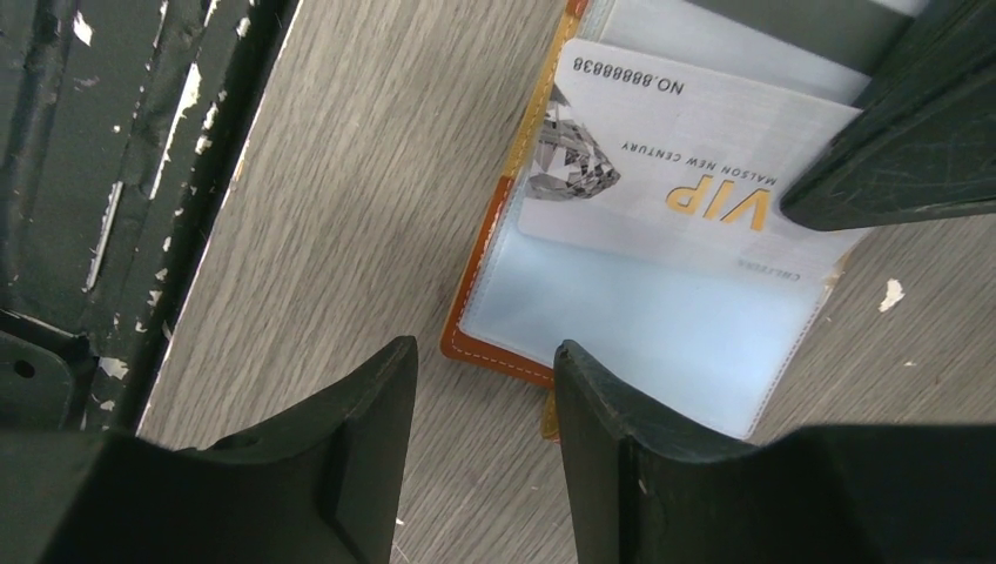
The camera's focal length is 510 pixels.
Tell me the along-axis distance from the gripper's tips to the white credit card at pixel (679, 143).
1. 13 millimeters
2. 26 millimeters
2
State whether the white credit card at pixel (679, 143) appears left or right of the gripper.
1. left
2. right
2
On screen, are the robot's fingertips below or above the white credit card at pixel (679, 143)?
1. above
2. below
2
